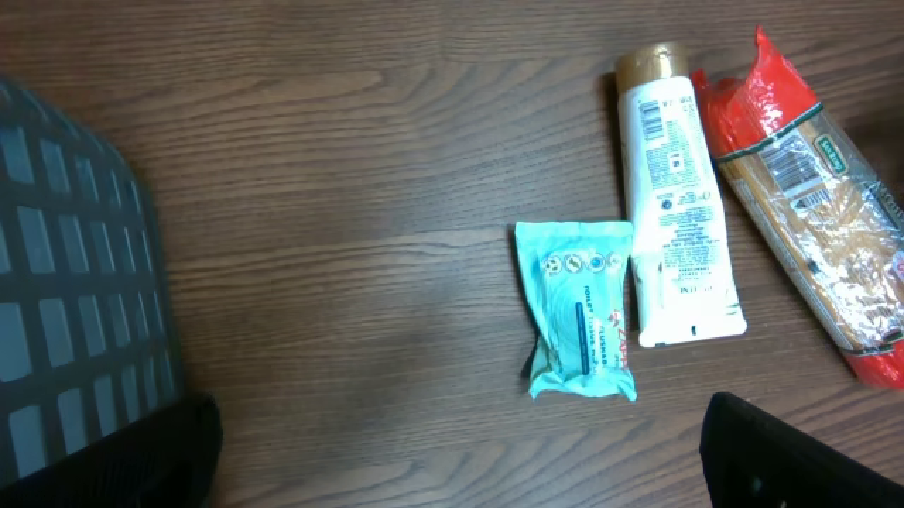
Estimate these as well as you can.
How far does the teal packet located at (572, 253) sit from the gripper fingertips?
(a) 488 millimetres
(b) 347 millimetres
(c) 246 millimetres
(c) 246 millimetres
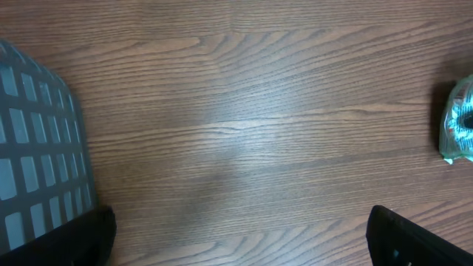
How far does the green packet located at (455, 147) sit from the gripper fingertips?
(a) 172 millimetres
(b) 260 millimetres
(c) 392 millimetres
(c) 392 millimetres
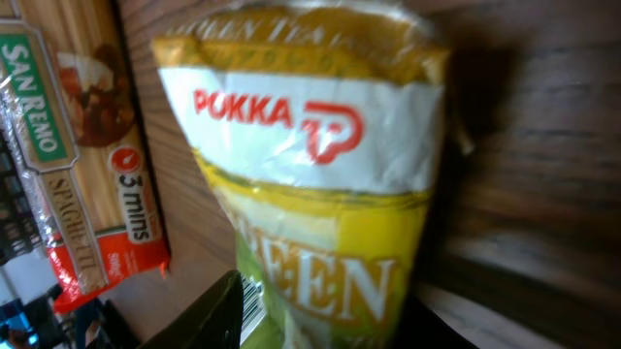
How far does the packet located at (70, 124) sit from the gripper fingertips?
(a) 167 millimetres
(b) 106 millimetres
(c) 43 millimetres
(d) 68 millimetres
(a) 167 millimetres
